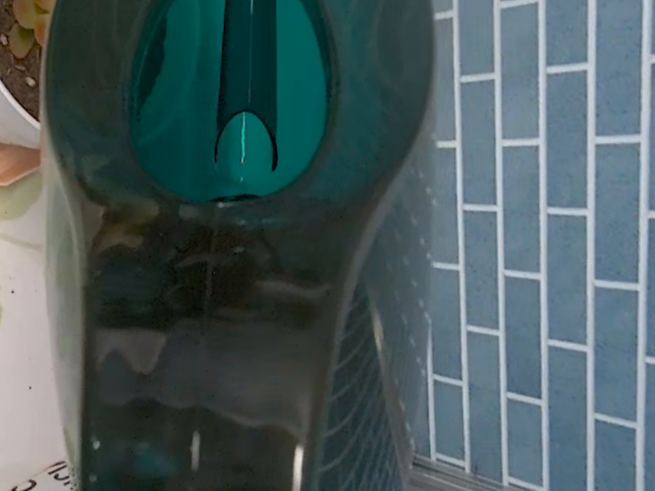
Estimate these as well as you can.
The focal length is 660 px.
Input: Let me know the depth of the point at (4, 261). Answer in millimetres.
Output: The camera is 375 mm from the point at (4, 261).
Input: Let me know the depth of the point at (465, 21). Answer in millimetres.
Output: The camera is 720 mm from the point at (465, 21).
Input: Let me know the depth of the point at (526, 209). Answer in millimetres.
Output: The camera is 722 mm from the point at (526, 209).
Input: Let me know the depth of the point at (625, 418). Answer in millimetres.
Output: The camera is 714 mm from the point at (625, 418).
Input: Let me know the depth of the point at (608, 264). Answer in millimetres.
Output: The camera is 693 mm from the point at (608, 264).
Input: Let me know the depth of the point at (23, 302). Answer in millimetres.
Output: The camera is 388 mm from the point at (23, 302).
